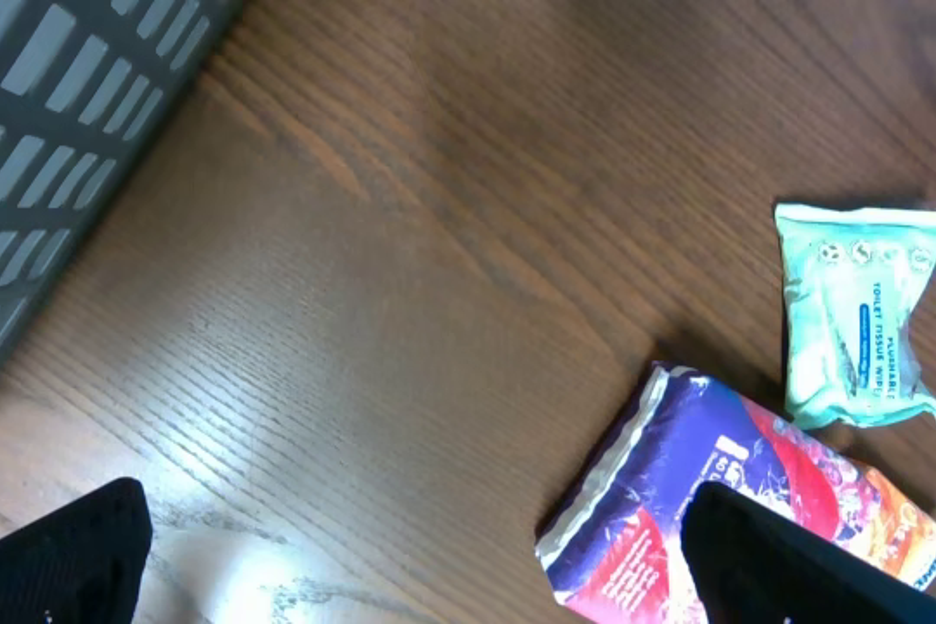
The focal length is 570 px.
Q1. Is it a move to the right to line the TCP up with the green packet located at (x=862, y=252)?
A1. Yes

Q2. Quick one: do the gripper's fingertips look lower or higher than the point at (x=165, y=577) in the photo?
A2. Higher

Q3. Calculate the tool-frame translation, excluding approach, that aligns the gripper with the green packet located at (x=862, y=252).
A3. 235 mm to the right and 27 mm down

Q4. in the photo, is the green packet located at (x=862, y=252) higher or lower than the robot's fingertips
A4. Higher

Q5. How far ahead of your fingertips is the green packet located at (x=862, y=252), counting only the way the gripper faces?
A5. Roughly 206 mm

